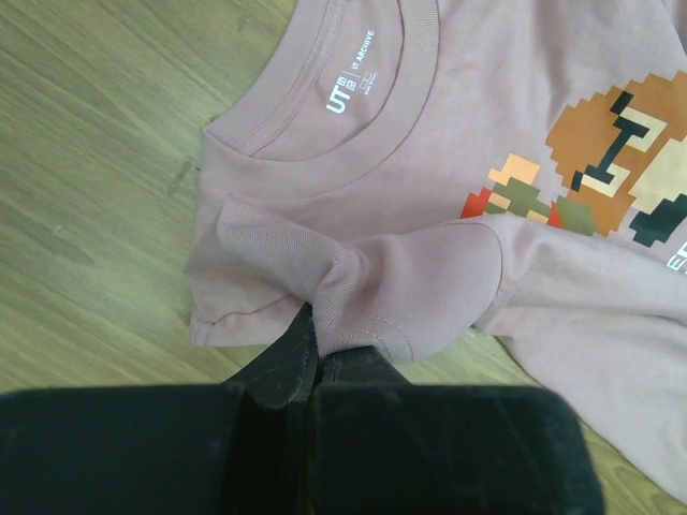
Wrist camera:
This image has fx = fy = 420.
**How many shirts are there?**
There is one shirt.

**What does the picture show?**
A black gripper is pinching part of a pale pink T-shirt with a colorful pixel-art print, lying on a wooden surface.

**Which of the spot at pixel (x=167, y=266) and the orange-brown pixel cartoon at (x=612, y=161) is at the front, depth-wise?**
The spot at pixel (x=167, y=266).

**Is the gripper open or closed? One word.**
Closed

